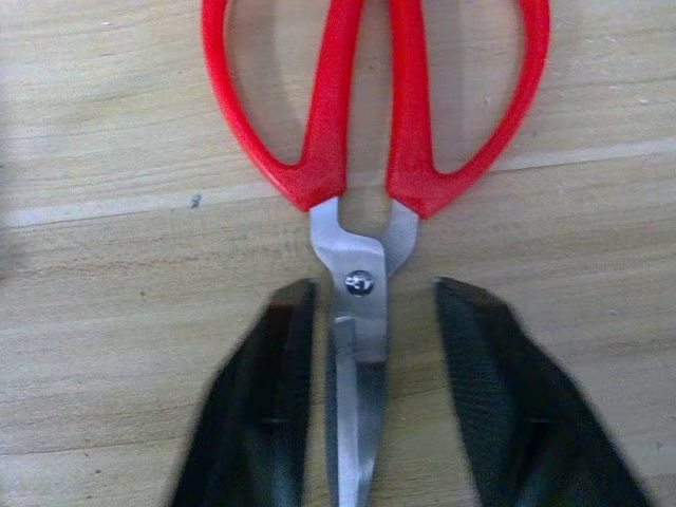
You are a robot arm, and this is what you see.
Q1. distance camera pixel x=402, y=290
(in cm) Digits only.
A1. 10.5

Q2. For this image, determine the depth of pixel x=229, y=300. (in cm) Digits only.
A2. 10.6

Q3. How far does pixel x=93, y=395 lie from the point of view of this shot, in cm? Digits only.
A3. 10.5

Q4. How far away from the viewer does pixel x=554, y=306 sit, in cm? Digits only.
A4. 10.5

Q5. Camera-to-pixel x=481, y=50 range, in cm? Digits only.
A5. 11.3

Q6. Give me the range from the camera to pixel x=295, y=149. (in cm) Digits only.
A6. 11.0

